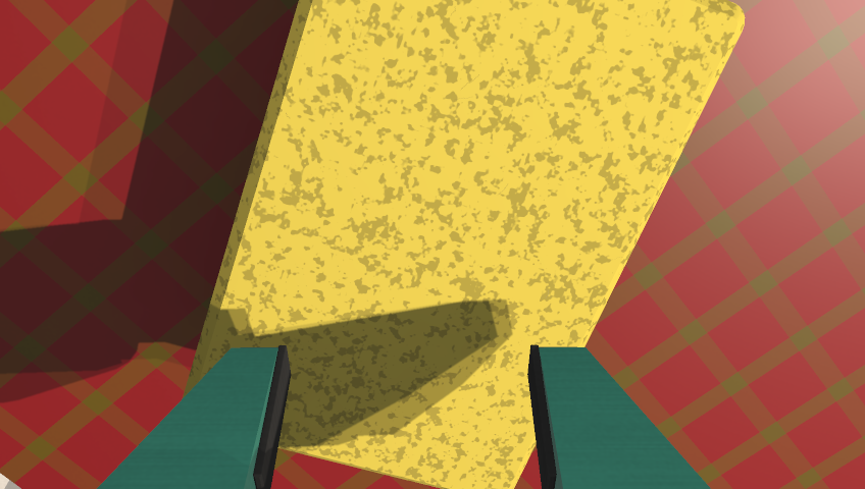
The left-right offset of the sponge @ <451, 212> with respect to the end effector is 0.7 cm to the right.
The axial distance from the jaws to the sponge @ <451, 212> is 1.7 cm.
Looking through the camera, the surface at <383, 476> is about 20.3 cm away.
The surface at <132, 305> lies roughly 7.9 cm from the fingertips.
